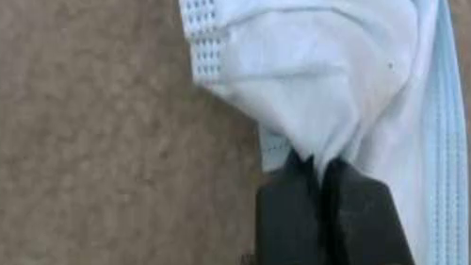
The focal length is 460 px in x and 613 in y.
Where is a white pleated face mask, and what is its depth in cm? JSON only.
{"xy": [315, 5], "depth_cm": 13.4}
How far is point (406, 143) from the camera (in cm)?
13.7
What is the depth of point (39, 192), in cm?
11.7
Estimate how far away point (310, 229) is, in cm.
11.1
